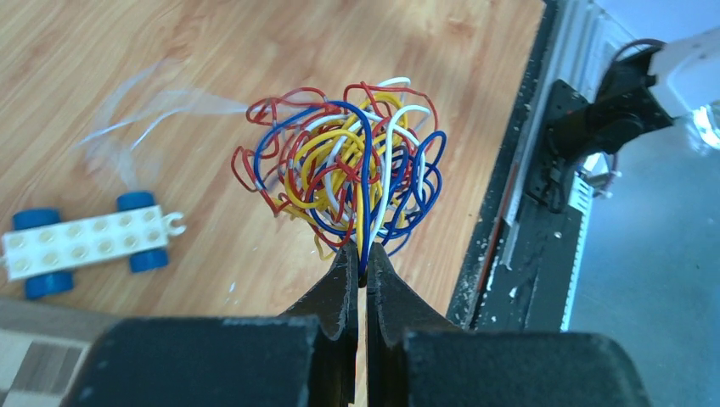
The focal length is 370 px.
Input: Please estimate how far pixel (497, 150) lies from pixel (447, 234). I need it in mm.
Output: 141 mm
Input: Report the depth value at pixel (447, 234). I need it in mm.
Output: 418 mm
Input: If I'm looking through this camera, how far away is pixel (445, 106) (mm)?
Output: 455 mm
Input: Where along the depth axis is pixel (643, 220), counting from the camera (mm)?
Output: 553 mm
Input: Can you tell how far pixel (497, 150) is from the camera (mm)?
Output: 474 mm
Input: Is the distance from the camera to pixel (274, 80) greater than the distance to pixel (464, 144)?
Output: no
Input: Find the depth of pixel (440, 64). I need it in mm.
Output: 466 mm
